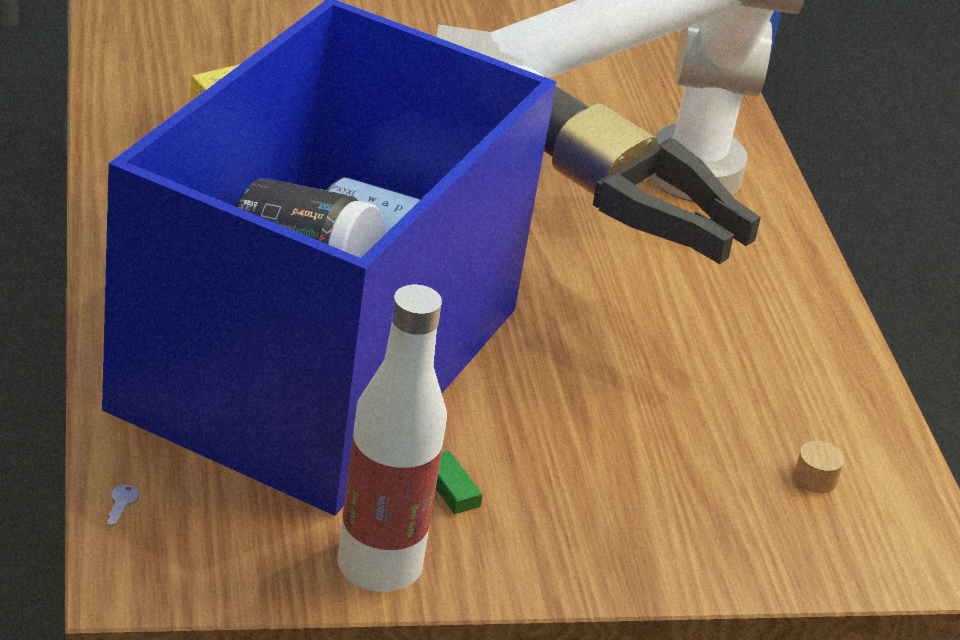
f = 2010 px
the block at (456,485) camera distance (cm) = 146
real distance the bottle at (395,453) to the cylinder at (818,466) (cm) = 38
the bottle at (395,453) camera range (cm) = 130
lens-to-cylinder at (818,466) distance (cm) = 151
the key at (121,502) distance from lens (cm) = 141
